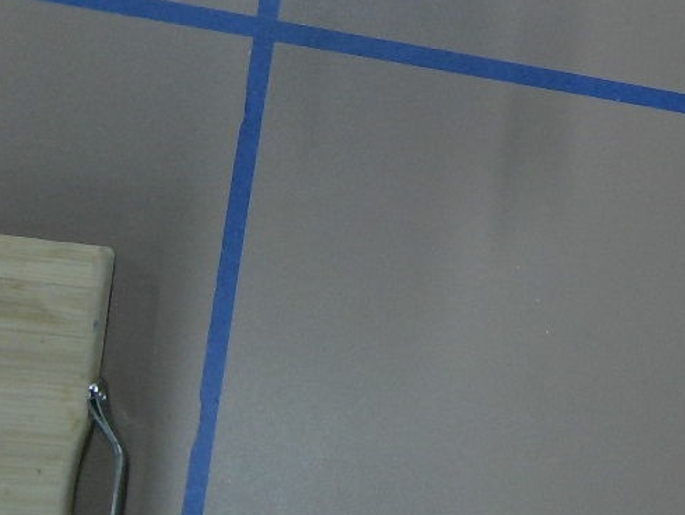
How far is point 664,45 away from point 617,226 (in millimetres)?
99

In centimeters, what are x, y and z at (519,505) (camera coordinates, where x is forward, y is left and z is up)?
(33.9, -9.2, -12.9)

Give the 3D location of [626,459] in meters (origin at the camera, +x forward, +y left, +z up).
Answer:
(0.341, -0.151, -0.107)

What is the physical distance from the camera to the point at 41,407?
304mm

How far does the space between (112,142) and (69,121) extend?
0.02 m

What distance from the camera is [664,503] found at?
34.3cm

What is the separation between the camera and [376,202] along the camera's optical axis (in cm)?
32.5

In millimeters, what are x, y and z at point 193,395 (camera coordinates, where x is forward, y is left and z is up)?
(325, 73, -67)

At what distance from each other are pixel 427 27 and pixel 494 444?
21.7 cm

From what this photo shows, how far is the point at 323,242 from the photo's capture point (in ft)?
1.06

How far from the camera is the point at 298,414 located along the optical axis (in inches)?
12.95

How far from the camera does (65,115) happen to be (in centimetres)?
31.4

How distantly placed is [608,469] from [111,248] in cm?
27.9

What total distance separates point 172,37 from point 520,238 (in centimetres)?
20.0

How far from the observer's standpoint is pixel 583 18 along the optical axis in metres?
0.33

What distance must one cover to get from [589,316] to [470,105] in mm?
127

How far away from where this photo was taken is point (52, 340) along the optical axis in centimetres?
30.3

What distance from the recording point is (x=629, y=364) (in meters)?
0.34
